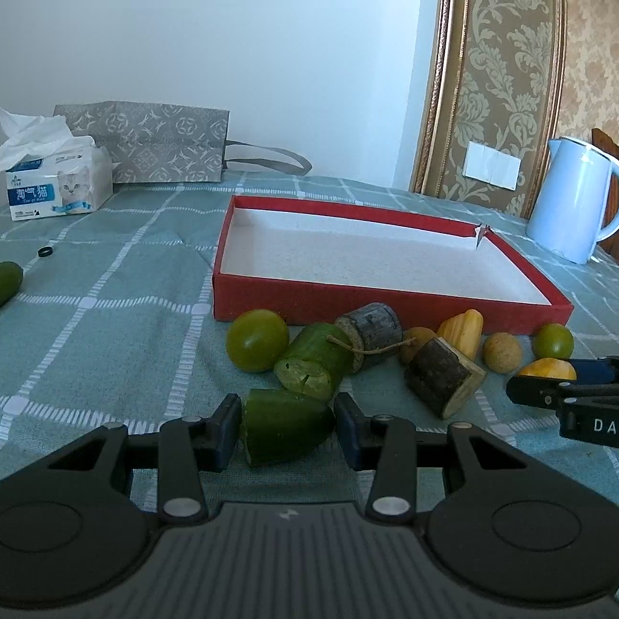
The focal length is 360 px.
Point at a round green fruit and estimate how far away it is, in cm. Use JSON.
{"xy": [257, 336], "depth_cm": 18.3}
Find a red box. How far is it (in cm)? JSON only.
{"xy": [308, 261], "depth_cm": 32.5}
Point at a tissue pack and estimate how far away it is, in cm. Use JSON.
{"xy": [62, 183], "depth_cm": 35.4}
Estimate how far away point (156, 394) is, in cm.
17.5
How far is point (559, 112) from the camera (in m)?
0.64
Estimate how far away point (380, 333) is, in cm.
19.6
